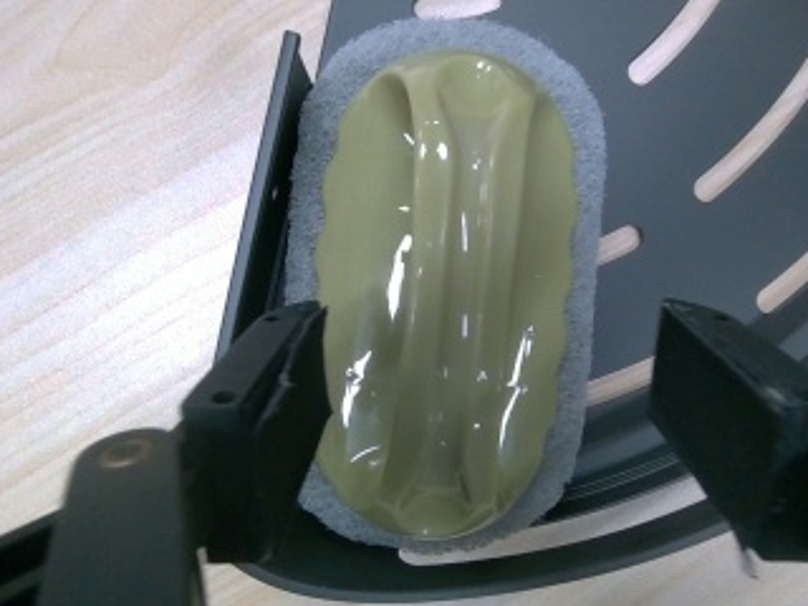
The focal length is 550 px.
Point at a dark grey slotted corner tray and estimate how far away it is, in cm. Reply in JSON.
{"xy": [720, 246], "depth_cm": 16.9}
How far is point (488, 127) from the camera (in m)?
0.10
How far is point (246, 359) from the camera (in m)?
0.08
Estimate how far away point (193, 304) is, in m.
0.16
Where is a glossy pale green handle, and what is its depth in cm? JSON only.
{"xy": [445, 271], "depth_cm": 10.2}
